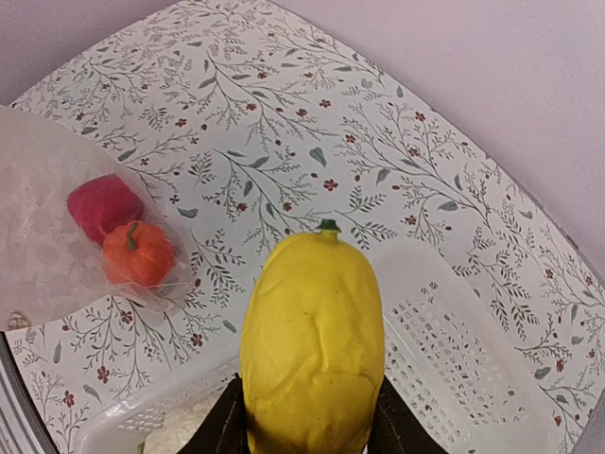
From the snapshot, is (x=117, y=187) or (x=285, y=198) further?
(x=285, y=198)

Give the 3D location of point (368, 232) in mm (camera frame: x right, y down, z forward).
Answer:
(74, 9, 367)

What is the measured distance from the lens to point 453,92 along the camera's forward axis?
1.399ft

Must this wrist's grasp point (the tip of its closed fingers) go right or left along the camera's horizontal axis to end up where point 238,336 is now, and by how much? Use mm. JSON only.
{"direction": "left", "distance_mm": 69}

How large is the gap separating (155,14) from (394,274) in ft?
2.43

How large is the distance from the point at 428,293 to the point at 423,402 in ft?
0.42

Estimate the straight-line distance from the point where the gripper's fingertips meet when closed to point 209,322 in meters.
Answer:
0.25

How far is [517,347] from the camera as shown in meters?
0.31

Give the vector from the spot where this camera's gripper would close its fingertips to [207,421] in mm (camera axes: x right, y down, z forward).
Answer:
(-25, -4, -27)

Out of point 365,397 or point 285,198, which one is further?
point 285,198

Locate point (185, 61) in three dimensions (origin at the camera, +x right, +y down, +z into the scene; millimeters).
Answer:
(-208, -286, 491)

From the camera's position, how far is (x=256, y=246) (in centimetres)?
35.5

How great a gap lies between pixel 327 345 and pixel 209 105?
0.45 m

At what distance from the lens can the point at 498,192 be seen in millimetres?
400

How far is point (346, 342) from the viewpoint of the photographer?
2.74 inches

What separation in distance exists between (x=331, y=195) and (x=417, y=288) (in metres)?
0.16

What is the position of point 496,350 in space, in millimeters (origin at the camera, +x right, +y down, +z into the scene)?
(156, 102, 215)

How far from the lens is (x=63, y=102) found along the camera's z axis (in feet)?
1.49

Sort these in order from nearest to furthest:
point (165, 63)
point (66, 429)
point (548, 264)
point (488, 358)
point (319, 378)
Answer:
1. point (319, 378)
2. point (488, 358)
3. point (66, 429)
4. point (548, 264)
5. point (165, 63)

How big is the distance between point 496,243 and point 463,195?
7.9 centimetres

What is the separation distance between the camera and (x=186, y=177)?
390mm

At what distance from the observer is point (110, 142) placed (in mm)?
414

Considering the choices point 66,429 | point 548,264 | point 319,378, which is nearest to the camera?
point 319,378

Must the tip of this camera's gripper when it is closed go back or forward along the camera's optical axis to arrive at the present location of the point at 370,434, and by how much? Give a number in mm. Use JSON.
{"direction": "back", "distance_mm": 17}

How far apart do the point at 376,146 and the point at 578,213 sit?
0.33m

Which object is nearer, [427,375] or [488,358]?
[488,358]

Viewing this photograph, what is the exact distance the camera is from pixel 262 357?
7.2 centimetres
